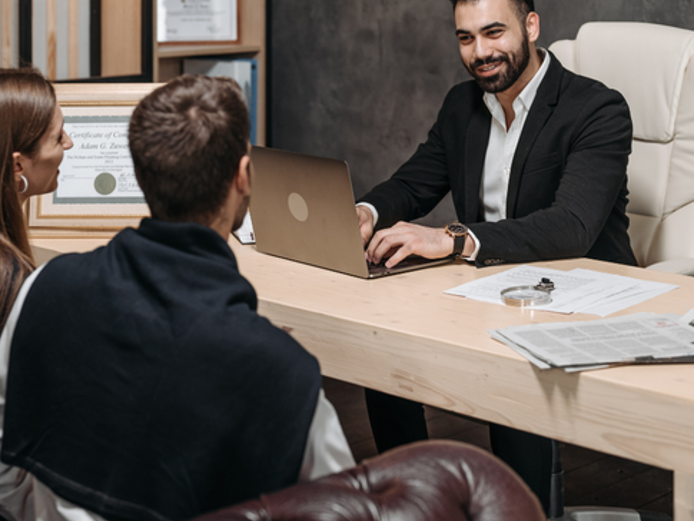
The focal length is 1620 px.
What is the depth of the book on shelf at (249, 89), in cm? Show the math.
Endpoints: (253, 58), (253, 144)
Real span ≈ 24.8 cm
Apparent span = 144 − 58 = 86 px
Distance from the camera = focal length × real span ÷ apparent span = 1620 × 24.8 ÷ 86 = 467.2 cm
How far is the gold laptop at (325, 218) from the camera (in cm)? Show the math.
Endpoints: (250, 209), (449, 259)
Real span ≈ 38.7 cm
Apparent span = √((449 − 250)² + (259 − 209)²) = 205 px
Distance from the camera = focal length × real span ÷ apparent span = 1620 × 38.7 ÷ 205 = 305.8 cm
